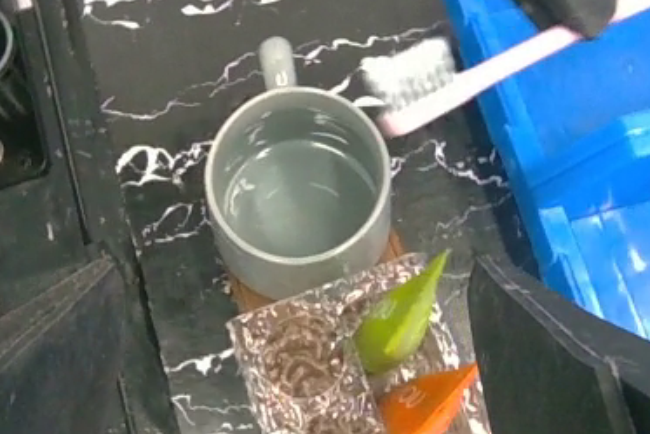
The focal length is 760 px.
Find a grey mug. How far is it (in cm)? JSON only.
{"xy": [298, 152], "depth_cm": 44.9}
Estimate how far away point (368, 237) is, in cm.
36.3
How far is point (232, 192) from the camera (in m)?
0.425
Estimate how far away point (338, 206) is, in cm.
44.7
